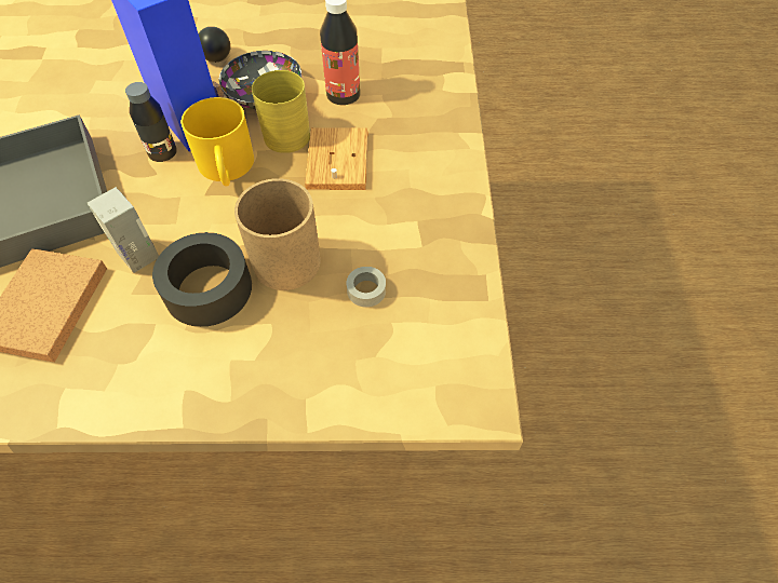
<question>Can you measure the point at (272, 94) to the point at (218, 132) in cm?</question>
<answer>10.0 cm</answer>
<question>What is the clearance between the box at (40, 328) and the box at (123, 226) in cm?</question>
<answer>2.2 cm</answer>
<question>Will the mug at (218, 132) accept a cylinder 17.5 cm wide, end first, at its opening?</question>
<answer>no</answer>
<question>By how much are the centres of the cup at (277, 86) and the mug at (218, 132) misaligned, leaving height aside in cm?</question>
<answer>10.2 cm</answer>
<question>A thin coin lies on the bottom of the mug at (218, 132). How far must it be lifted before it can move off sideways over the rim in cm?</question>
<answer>7.7 cm</answer>
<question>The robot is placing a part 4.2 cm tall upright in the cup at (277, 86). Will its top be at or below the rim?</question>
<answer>yes</answer>
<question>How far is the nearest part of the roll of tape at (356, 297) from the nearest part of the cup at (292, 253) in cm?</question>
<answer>4.6 cm</answer>
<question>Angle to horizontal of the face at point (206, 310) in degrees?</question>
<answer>89°</answer>
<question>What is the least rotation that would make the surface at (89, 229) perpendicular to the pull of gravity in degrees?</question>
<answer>90°</answer>
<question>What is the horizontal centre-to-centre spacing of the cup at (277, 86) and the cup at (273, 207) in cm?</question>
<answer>24.4 cm</answer>
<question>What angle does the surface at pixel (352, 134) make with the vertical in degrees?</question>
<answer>90°</answer>
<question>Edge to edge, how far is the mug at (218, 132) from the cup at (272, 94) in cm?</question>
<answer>2.1 cm</answer>
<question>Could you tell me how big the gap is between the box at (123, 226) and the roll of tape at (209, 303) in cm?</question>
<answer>3.4 cm</answer>
